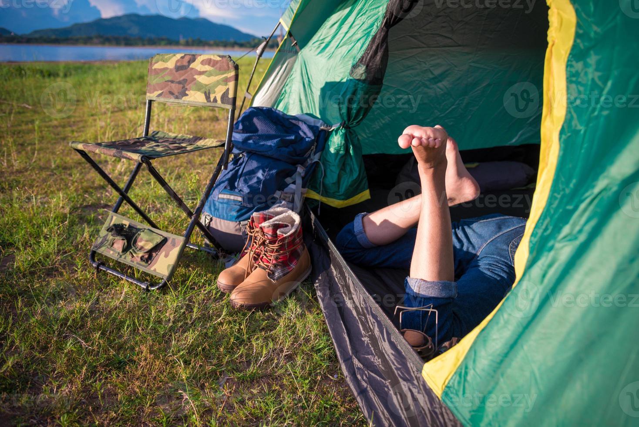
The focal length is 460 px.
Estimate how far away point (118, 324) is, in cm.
114.8
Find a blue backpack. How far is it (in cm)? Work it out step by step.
Pixel: (263, 171)
Endpoints: (213, 236), (304, 114)
Apparent size = √((304 - 213)² + (236 - 114)²) = 152 px
Physical size ≈ 47.1 cm
Depth = focal length × physical size / apparent size = 460 × 47.1 / 152 = 142.5 cm
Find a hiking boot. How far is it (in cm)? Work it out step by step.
Pixel: (275, 264)
Endpoints: (252, 307), (298, 215)
Apparent size = √((298 - 252)² + (307 - 215)²) = 103 px
Physical size ≈ 27.9 cm
Depth = focal length × physical size / apparent size = 460 × 27.9 / 103 = 124.6 cm
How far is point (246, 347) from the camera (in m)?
1.109
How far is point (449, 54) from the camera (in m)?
1.733
